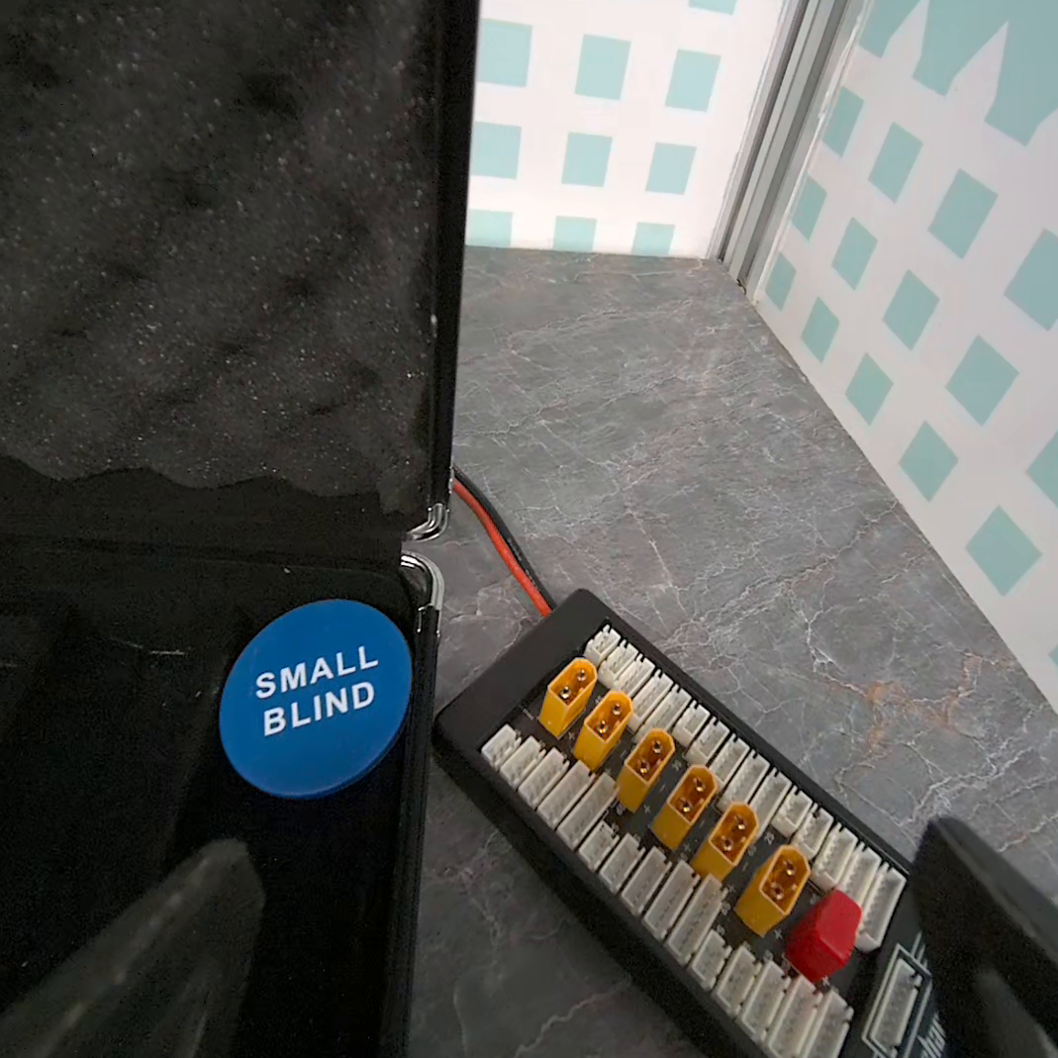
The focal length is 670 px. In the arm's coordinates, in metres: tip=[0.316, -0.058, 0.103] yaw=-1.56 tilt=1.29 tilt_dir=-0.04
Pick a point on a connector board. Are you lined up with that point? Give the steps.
Connector board: pixel (701, 860)
Where the gripper would land if lowered vertically: (505, 1051)
Error right in the image ≈ 0.053 m
Error up in the image ≈ 0.043 m
Image right, in the arm's axes = (cos(yaw), sin(yaw)) = (cos(-1.56), sin(-1.56)) = (0.011, -1.000)
Image up, in the arm's axes = (-sin(yaw), cos(yaw)) = (1.000, 0.011)
Move = error right × image right + error up × image up = 0.053 × (0.011, -1.000) + 0.043 × (1.000, 0.011) = (0.044, -0.053) m
Goal = tip + move = (0.316, -0.058) + (0.044, -0.053) = (0.360, -0.111) m
Distance to move = √(0.044² + (-0.053)²) = 0.069 m
Lined up (within 0.02 m)? 0.069 ≥ 0.02, so no
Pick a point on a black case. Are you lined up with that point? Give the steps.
Black case: pixel (48, 613)
Where the gripper would land if lowered vertically: (505, 1051)
Error right in the image ≈ -0.143 m
Error up in the image ≈ 0.088 m
Image right, in the arm's axes = (cos(yaw), sin(yaw)) = (cos(-1.56), sin(-1.56)) = (0.011, -1.000)
Image up, in the arm's axes = (-sin(yaw), cos(yaw)) = (1.000, 0.011)
Move = error right × image right + error up × image up = -0.143 × (0.011, -1.000) + 0.088 × (1.000, 0.011) = (0.086, 0.144) m
Goal = tip + move = (0.316, -0.058) + (0.086, 0.144) = (0.402, 0.086) m
Distance to move = √(0.086² + 0.144²) = 0.168 m
Lined up (within 0.02 m)? 0.168 ≥ 0.02, so no
